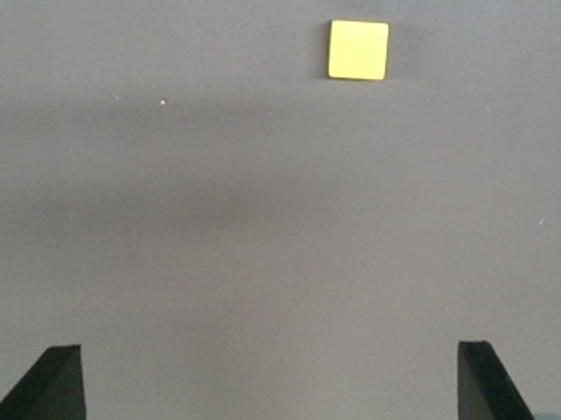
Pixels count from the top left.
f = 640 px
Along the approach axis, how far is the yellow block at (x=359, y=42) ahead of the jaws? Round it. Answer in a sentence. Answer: For the fingertips to be even with the yellow block at (x=359, y=42), the arm must advance 41 centimeters.
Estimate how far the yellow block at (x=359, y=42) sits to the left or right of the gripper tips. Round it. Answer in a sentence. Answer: Laterally, the yellow block at (x=359, y=42) lies away from the gripper tips by 6 centimeters to the right.
